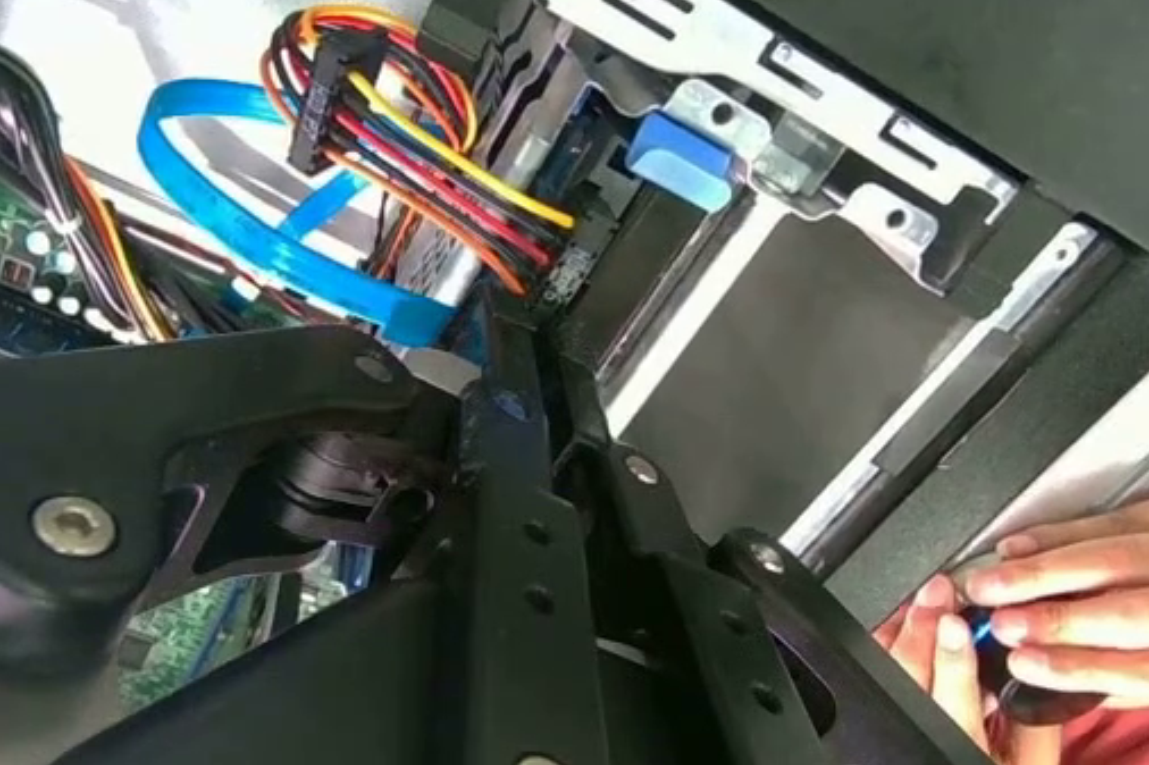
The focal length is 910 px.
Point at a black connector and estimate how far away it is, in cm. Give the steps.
Location: (344, 53)
Endpoints: (318, 171), (357, 33)
Span in pixels = √((357 - 318)² + (171 - 33)²) = 143 px
Physical span ≈ 2.4 cm
Depth = focal length × physical span / span in pixels = 910 × 2.4 / 143 = 15.3 cm
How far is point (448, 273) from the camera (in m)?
0.164
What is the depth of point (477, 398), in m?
0.119
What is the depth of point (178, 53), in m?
0.283
